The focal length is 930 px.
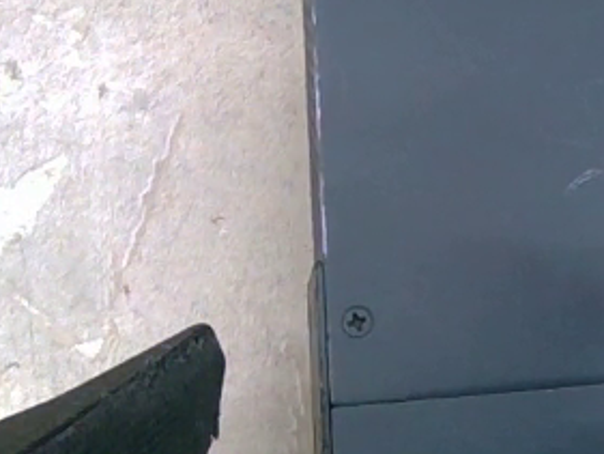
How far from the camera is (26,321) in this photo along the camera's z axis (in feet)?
0.70

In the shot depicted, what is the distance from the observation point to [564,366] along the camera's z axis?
169mm

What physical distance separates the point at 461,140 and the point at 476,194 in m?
0.01

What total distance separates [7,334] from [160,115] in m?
0.06

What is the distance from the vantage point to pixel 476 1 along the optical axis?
18.3cm

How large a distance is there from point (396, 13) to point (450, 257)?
0.05m

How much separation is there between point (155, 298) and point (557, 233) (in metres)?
0.09

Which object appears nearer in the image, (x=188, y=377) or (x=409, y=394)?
(x=188, y=377)

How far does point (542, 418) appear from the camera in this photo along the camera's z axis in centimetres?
16.7

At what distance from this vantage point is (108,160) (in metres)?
0.22

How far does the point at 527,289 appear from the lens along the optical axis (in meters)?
0.17

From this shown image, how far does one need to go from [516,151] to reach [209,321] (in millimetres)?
79

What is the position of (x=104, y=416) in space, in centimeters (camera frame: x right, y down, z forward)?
(-2.0, 2.1, 11.0)

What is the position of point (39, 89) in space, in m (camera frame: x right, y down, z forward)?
(-0.056, -0.031, 0.222)

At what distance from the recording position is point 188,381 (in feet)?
0.44

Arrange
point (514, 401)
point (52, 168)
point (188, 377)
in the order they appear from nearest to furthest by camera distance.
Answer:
point (188, 377) < point (514, 401) < point (52, 168)

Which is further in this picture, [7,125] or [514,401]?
[7,125]

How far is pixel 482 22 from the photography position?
18.2cm

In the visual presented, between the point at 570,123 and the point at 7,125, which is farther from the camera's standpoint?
the point at 7,125

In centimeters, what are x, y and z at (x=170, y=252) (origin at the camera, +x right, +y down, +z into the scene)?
(-2.7, 0.5, 21.6)

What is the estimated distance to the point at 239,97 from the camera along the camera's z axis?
0.22 m

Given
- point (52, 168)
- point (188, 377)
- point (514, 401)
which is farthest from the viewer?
point (52, 168)
